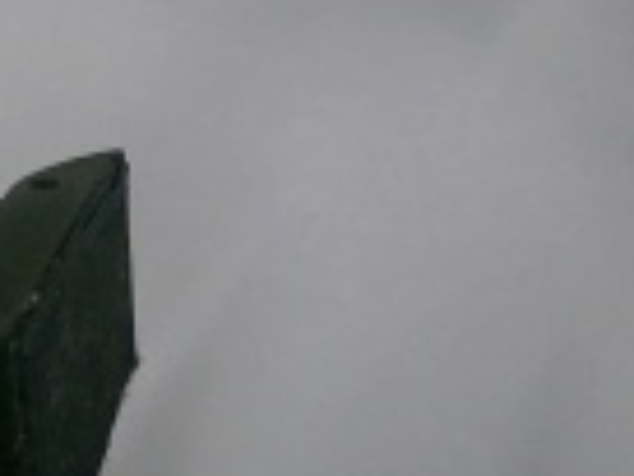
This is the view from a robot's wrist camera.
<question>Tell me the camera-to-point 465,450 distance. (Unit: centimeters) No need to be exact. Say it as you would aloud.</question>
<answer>eighteen centimetres</answer>
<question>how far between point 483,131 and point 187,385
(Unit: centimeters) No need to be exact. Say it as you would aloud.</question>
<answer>eight centimetres</answer>
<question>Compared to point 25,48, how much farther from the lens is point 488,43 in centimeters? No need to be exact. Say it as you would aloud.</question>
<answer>four centimetres</answer>
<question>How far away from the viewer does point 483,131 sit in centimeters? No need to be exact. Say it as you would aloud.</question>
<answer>twenty-one centimetres</answer>
